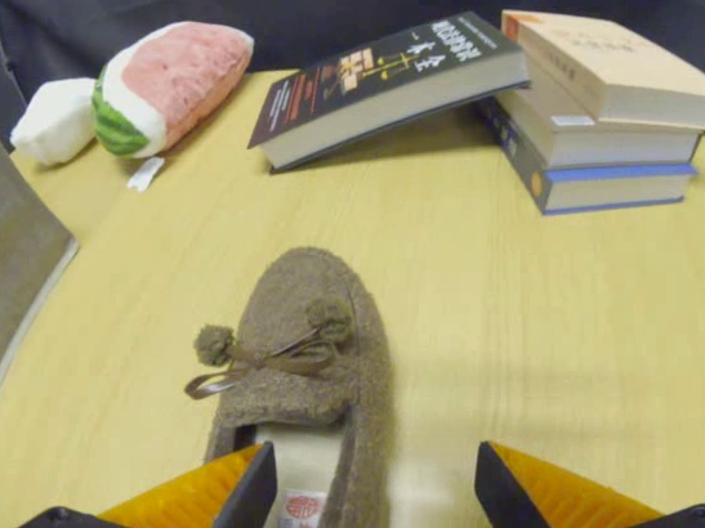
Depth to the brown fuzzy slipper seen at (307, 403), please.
Around 16.9 centimetres.
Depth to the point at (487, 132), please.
Around 41.7 centimetres.
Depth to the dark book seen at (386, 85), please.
Around 33.3 centimetres.
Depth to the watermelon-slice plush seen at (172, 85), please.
Around 40.5 centimetres.
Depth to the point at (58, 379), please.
Around 25.5 centimetres.
